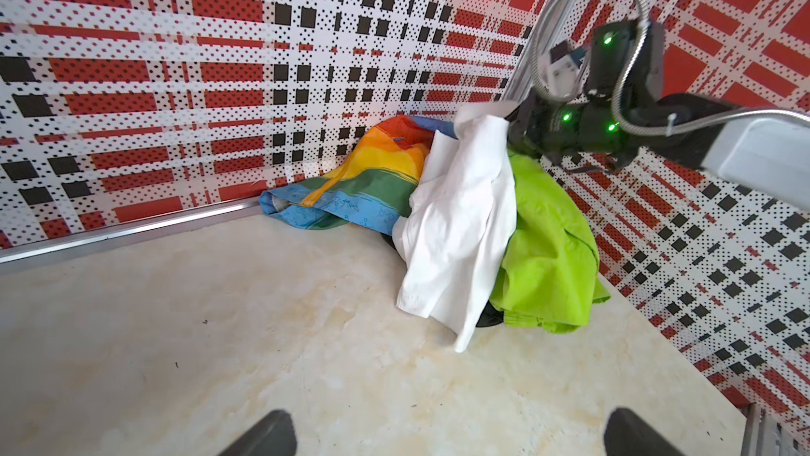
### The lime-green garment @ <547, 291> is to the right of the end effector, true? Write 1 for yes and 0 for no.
1

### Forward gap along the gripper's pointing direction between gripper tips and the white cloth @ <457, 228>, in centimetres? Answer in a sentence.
Only counting the approach direction, the white cloth @ <457, 228> is forward of the fingertip plane by 33.6 centimetres.

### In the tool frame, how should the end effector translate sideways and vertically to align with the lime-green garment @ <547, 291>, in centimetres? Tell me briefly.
Move 13.5 centimetres right and 16.0 centimetres down.

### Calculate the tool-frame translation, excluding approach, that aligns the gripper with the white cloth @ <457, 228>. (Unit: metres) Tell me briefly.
Shift 0.017 metres right and 0.092 metres down.

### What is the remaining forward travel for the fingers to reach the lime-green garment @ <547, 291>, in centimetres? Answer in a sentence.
Measured along the approach axis, the fingertips are short of the lime-green garment @ <547, 291> by 29.6 centimetres.

